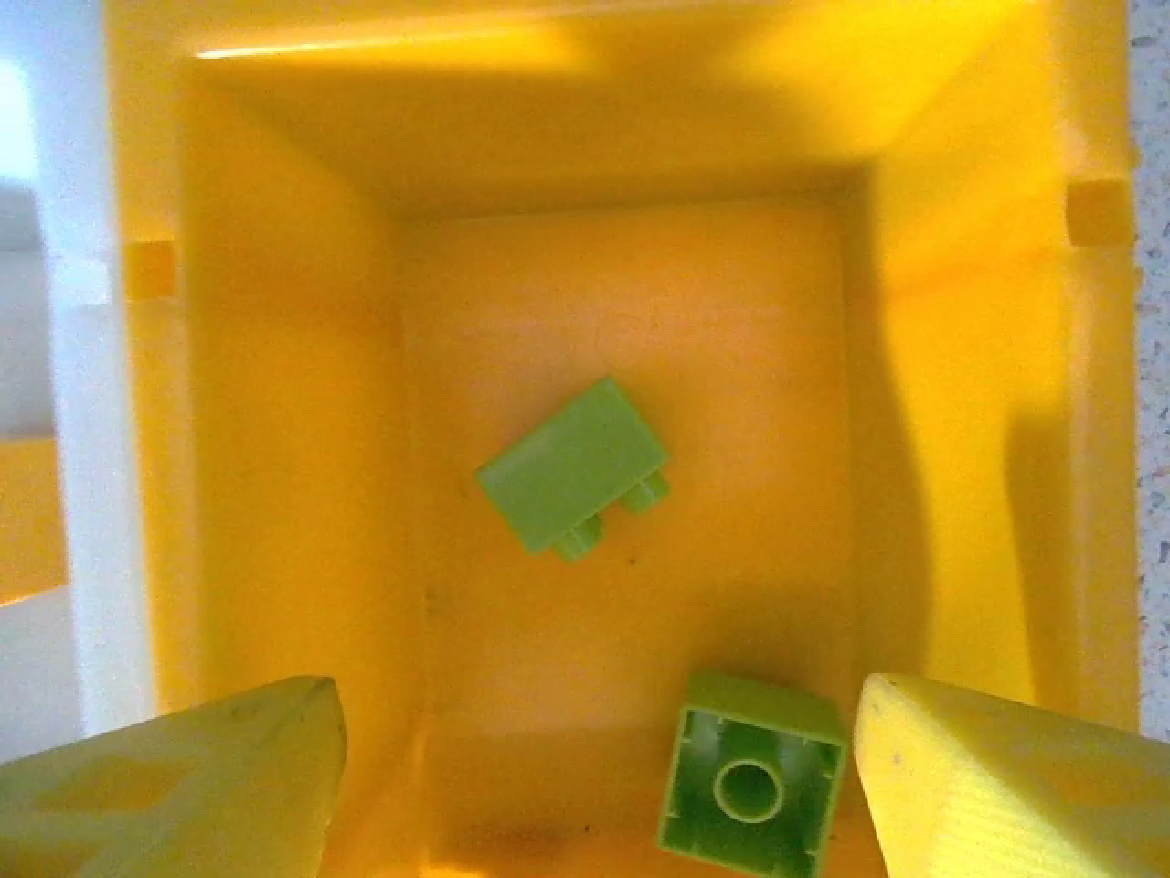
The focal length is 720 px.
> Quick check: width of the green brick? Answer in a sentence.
I'd estimate 1.9 cm.
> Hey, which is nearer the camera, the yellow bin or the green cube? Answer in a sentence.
The closer one is the yellow bin.
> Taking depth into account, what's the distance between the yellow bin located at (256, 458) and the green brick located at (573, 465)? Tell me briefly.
Roughly 5.3 cm.
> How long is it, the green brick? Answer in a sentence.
It measures roughly 3.1 cm.
